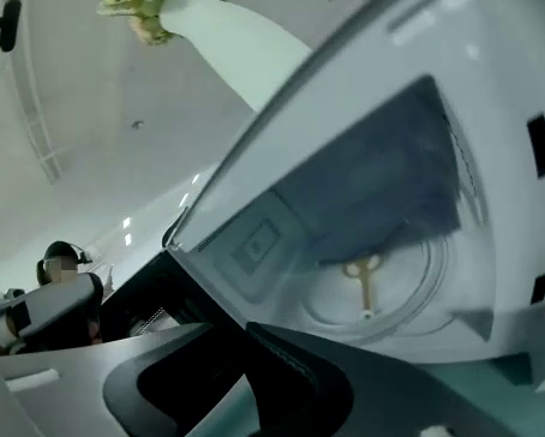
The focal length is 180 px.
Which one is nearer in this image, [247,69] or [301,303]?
[247,69]

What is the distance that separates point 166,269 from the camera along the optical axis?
22.1 cm

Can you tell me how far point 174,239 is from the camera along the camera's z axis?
0.222 meters

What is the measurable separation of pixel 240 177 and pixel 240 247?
0.768 feet

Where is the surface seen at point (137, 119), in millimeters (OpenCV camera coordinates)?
(-2119, -1725, 2302)

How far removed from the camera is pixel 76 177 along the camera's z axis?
1.789 metres

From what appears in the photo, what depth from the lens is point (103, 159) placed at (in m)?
2.093

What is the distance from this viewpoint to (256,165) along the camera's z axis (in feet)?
0.330

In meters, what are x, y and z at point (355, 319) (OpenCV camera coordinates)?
(0.097, 0.109, 0.182)

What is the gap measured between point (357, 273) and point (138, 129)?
3.534m

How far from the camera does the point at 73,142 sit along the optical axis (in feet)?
5.278

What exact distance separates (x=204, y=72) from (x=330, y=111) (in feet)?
13.332

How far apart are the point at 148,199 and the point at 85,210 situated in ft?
3.826

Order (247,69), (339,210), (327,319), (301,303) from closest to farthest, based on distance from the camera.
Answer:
1. (247,69)
2. (327,319)
3. (301,303)
4. (339,210)

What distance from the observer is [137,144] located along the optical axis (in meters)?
2.477

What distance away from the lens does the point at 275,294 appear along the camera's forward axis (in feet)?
1.012

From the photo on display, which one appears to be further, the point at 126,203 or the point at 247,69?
the point at 126,203
